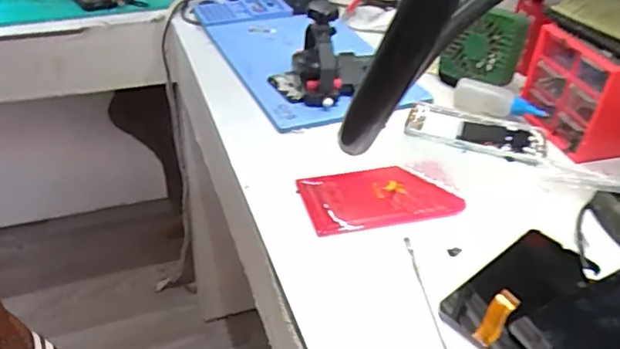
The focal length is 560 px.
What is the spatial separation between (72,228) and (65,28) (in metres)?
0.77

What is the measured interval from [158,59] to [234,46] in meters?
0.17

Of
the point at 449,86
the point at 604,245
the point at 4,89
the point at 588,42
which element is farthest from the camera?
the point at 4,89

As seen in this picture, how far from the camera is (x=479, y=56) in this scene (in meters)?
0.72

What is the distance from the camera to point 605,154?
65.0cm

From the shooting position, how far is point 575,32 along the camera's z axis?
0.62 m

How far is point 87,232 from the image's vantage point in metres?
1.43

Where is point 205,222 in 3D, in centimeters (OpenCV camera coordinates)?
(-20.5, 9.4, 108.8)

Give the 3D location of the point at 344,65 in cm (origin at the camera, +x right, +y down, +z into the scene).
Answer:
(4.4, -14.0, 71.0)

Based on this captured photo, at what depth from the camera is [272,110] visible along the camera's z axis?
660 mm

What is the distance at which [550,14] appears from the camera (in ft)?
2.15

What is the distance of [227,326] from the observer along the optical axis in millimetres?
1301

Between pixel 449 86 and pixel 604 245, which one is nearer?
pixel 604 245

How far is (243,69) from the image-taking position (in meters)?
0.70

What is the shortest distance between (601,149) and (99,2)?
0.70 metres

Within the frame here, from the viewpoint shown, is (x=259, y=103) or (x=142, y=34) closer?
(x=259, y=103)

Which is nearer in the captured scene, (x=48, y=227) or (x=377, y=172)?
(x=377, y=172)

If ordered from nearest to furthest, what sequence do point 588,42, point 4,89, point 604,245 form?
point 604,245, point 588,42, point 4,89

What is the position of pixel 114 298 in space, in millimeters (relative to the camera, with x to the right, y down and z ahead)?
(-487, 308, 1384)

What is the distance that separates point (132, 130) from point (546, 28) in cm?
91.6

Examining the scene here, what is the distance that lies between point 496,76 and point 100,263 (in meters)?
1.09

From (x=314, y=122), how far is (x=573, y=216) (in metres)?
0.29

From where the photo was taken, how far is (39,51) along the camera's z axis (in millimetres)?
798
